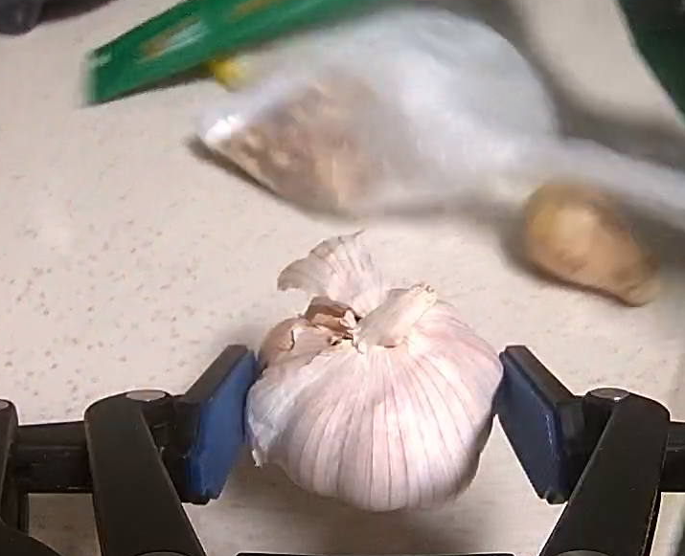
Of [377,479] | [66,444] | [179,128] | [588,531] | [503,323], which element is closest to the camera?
[588,531]

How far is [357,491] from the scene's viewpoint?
124 mm

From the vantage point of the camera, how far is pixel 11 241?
24.6 centimetres

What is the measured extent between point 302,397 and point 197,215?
0.16 meters

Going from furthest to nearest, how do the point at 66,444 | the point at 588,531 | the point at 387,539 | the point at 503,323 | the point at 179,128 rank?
the point at 179,128 > the point at 503,323 > the point at 387,539 > the point at 66,444 > the point at 588,531

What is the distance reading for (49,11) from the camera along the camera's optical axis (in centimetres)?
37.2

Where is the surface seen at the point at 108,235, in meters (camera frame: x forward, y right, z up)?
(0.255, -0.086, 0.014)

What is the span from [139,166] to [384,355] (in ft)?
0.62

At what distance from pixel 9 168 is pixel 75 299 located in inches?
3.24

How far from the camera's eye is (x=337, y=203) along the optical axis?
10.87 inches

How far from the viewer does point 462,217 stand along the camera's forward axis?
0.28 meters

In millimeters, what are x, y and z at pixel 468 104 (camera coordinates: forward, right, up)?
(274, 49, 67)

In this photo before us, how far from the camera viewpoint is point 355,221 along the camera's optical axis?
10.84 inches

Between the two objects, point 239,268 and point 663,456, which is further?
point 239,268

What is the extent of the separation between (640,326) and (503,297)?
0.169 feet

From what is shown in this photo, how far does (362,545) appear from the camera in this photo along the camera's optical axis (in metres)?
0.17

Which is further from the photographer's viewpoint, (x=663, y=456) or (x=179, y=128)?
(x=179, y=128)

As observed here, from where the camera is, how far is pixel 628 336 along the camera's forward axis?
23.8 centimetres

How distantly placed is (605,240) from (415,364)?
14.5 centimetres

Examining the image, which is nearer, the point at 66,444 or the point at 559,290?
the point at 66,444

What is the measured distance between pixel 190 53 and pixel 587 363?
21.7 cm

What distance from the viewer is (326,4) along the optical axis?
0.31 metres

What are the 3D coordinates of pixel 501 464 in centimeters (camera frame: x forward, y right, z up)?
(19.9, 4.5, -5.4)
